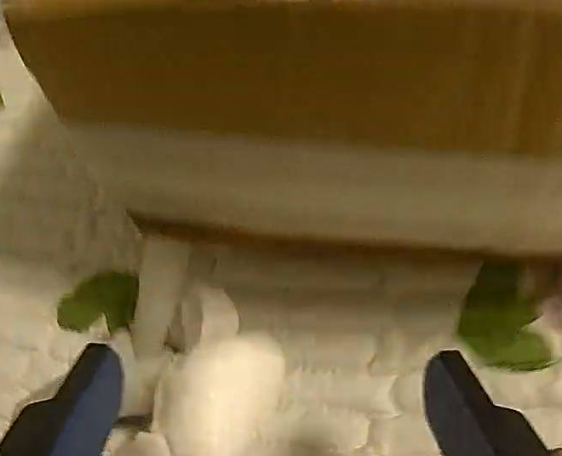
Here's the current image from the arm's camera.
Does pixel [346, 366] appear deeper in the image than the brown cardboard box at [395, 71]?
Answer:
yes
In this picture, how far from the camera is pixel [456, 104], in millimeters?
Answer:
About 109 mm.
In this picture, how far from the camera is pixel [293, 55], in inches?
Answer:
4.3 in, roughly.
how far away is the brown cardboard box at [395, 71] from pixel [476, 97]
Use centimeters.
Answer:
1.9 cm
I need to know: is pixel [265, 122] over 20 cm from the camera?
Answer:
no
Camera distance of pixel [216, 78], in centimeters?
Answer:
Close to 11.8 cm.
